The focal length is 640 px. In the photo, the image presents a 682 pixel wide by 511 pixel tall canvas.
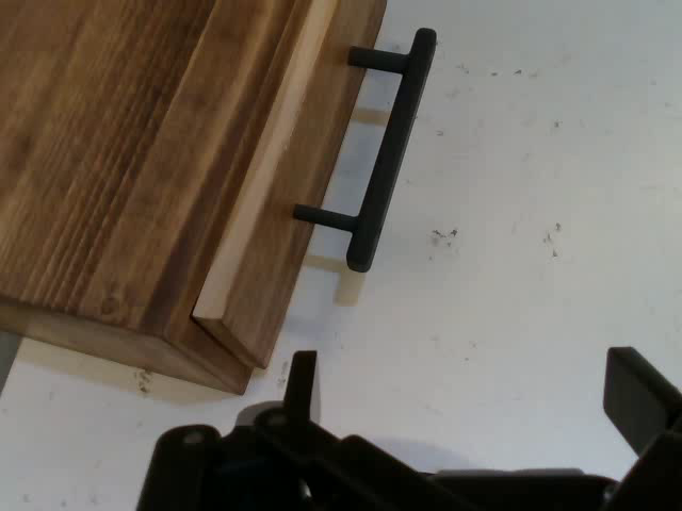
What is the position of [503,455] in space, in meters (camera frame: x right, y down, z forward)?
(0.098, 0.122, 0.394)

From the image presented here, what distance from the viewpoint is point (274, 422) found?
0.421 ft

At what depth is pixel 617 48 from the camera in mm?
506

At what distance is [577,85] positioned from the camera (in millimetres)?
496

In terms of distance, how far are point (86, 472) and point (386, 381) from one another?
0.667 ft

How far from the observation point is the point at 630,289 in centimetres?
42.6

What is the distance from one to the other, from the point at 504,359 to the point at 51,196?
0.287 metres

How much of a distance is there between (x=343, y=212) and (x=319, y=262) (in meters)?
0.044

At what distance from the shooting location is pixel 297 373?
16.0 cm

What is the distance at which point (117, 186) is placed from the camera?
34.4 centimetres

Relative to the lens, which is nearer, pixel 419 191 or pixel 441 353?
pixel 441 353

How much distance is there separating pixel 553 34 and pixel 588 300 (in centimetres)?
22.7

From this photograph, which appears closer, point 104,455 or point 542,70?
point 104,455

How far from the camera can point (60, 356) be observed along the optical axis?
1.504 ft

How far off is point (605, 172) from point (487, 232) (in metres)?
0.095

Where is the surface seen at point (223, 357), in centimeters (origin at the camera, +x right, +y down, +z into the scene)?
(-6.9, 6.0, 37.7)

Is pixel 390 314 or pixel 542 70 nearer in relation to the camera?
pixel 390 314

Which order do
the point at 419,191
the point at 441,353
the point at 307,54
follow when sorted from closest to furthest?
the point at 307,54, the point at 441,353, the point at 419,191

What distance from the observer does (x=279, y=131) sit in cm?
36.6

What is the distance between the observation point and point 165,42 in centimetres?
38.1

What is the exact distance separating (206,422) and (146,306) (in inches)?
5.52

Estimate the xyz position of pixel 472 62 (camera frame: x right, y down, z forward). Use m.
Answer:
(0.105, -0.155, 0.519)

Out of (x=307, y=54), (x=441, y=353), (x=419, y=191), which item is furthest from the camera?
(x=419, y=191)
